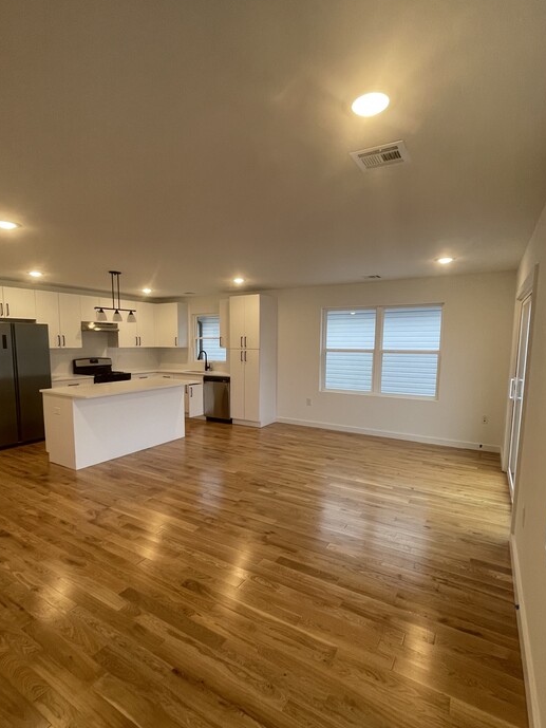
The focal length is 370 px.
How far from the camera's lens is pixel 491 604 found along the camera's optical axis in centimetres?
209

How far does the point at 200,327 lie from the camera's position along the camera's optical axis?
781 cm

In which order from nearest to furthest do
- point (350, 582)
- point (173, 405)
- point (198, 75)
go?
point (198, 75), point (350, 582), point (173, 405)

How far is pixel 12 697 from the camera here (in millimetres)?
1343

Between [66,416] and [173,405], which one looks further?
[173,405]

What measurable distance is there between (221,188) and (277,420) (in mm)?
5077

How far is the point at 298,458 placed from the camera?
475 cm

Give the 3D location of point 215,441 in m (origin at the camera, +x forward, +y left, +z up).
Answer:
(5.51, 0.90, -1.21)

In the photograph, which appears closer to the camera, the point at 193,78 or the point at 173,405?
the point at 193,78

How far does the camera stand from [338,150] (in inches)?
74.9

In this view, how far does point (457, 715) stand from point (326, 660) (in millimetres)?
541

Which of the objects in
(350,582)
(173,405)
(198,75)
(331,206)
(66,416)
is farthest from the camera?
(173,405)

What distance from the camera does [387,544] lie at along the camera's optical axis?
2.71m

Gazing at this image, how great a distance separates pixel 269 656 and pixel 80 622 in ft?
3.30

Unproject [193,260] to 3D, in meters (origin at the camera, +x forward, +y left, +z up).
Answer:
(4.26, 0.93, 1.16)

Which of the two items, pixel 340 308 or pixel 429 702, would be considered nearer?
pixel 429 702

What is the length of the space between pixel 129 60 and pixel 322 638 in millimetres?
2575

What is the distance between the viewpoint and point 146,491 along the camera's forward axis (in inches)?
137

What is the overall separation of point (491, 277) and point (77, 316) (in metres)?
6.37

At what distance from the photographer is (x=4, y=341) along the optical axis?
484 cm

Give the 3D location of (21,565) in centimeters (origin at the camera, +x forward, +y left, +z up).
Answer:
(221, 166, -134)

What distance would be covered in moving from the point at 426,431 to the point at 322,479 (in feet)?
7.83

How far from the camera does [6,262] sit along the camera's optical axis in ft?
14.0
